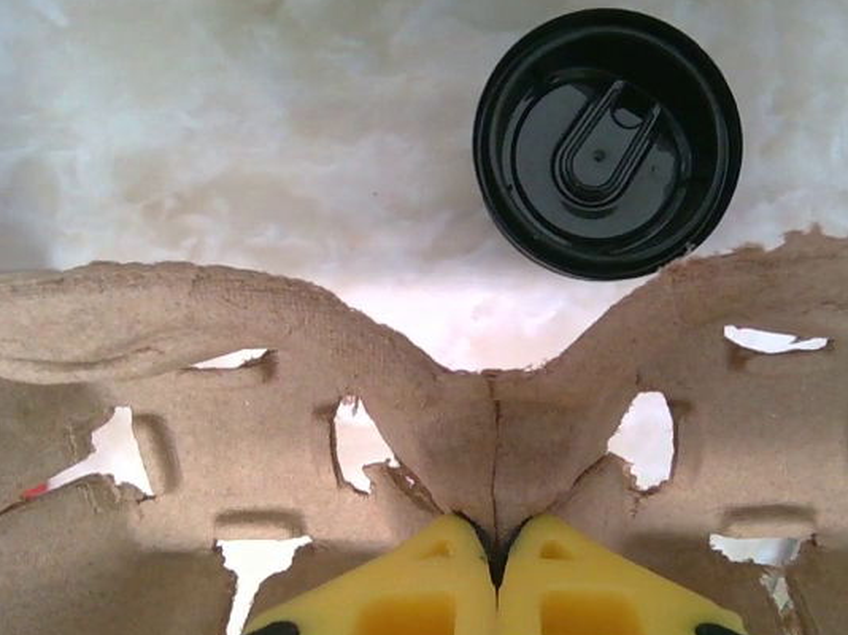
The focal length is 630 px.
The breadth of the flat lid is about 89 mm.
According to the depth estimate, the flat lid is 221 mm from the camera.
